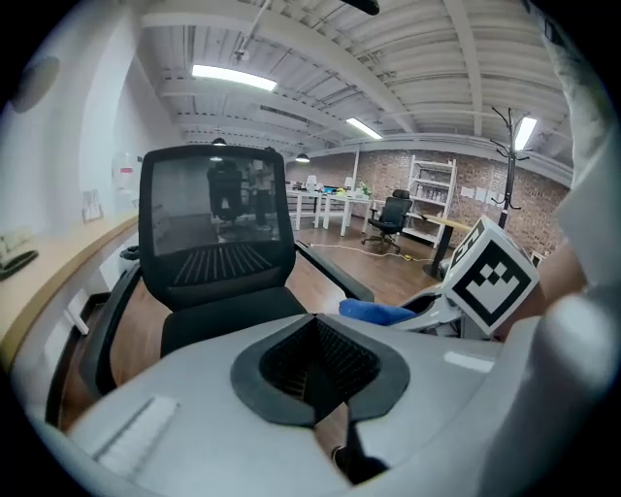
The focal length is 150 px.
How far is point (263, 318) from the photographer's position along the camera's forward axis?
1.465 ft

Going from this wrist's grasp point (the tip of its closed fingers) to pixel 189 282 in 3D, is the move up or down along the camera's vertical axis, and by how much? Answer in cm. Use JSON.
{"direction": "down", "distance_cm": 6.5}

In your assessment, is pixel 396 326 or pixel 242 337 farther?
pixel 396 326

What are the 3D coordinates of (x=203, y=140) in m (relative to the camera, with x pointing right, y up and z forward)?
(-3.658, 3.554, 3.660)

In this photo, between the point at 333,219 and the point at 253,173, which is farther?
the point at 333,219

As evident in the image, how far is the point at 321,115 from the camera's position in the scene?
3266 millimetres

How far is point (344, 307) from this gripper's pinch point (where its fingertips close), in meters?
0.137

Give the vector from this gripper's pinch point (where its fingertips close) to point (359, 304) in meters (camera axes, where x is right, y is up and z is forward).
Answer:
(0.065, -0.037, 0.099)

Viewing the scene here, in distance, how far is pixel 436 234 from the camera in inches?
118.07

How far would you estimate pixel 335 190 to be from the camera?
3.417 metres

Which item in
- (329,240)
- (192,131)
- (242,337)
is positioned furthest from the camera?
(192,131)

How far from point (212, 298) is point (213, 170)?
0.442m

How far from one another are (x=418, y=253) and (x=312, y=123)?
4447 millimetres

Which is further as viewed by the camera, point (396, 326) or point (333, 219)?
point (333, 219)

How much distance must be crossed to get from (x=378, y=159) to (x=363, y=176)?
76.9cm

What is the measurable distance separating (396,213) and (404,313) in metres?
2.783

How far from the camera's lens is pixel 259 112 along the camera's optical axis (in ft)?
9.418

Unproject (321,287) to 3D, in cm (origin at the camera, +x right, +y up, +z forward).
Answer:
(9.7, -40.6, 135.5)

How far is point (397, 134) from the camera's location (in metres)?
3.186

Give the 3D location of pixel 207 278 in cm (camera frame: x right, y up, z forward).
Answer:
(-33.4, -10.6, 40.7)

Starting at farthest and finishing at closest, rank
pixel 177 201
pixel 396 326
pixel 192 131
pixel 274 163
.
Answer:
pixel 192 131
pixel 274 163
pixel 177 201
pixel 396 326

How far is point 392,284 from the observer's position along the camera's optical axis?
147.6 centimetres

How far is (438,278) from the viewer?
162.6 cm

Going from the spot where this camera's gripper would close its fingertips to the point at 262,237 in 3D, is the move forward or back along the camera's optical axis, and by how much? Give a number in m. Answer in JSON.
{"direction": "forward", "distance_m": 0.370}

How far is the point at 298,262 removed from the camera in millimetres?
1762

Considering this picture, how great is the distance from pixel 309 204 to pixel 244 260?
3730 mm

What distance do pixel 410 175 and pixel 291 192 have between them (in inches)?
117.01
